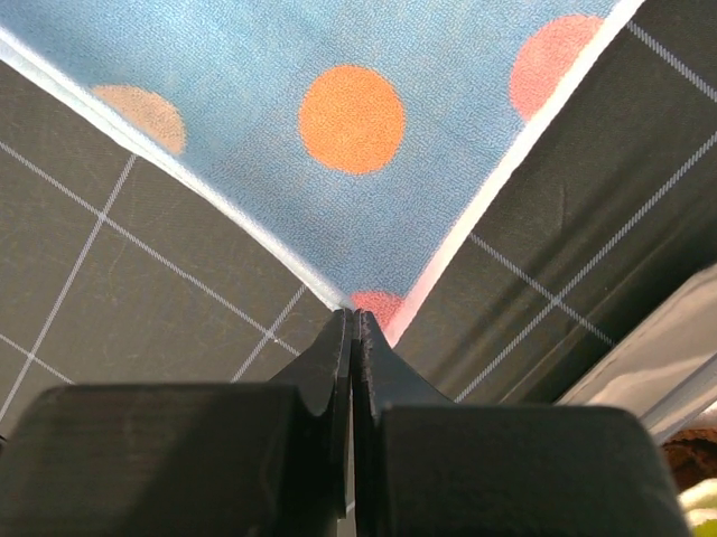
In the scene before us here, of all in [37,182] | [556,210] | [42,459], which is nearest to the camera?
[42,459]

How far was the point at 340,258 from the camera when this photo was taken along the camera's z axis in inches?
8.00

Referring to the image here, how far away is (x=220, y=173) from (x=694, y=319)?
0.705 ft

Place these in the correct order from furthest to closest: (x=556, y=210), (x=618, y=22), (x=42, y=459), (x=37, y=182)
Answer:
1. (x=37, y=182)
2. (x=556, y=210)
3. (x=618, y=22)
4. (x=42, y=459)

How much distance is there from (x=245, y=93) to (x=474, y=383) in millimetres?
183

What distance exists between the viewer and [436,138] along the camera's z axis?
190 millimetres

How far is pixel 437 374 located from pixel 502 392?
36mm

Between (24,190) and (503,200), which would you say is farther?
(24,190)

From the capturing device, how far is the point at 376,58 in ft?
0.605

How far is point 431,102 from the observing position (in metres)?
0.187

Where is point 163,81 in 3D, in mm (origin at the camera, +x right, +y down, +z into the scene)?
(-88, -84, 194)

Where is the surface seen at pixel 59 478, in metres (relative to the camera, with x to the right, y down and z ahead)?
(-0.021, 0.014, 0.030)

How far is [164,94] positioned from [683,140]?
0.759 ft

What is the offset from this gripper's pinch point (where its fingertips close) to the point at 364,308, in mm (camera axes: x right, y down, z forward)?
(5, 0, 53)

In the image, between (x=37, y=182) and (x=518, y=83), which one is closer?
(x=518, y=83)

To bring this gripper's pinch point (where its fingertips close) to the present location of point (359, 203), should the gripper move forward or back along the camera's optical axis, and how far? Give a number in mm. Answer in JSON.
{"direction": "forward", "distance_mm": 49}

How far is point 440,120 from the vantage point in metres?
0.188

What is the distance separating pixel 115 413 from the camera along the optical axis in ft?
0.107

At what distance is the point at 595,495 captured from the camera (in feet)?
0.096

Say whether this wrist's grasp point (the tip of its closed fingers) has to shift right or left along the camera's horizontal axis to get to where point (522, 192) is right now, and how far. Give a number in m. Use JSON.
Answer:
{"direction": "right", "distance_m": 0.079}

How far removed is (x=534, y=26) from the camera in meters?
0.175

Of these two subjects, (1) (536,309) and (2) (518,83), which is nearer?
(2) (518,83)

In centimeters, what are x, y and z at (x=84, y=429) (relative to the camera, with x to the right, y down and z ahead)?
(-2.0, 1.2, 3.2)

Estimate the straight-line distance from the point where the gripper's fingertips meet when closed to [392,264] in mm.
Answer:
59

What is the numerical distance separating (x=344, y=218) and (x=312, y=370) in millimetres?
119

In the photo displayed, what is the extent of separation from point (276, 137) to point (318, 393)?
0.481ft

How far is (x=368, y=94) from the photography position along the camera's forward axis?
0.188 m
